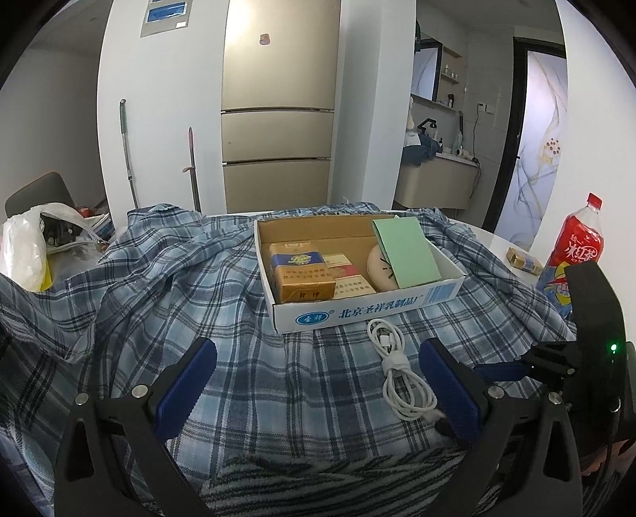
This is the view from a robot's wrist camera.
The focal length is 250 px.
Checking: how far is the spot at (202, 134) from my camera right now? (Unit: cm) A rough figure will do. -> 124 centimeters
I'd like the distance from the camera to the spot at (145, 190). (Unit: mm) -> 1289 millimeters
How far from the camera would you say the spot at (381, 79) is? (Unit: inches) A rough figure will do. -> 39 inches
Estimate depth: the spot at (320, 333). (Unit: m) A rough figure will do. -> 0.24 meters
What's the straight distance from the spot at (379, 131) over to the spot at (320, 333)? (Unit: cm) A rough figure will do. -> 130 centimeters
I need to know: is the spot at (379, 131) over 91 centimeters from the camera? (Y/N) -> Y
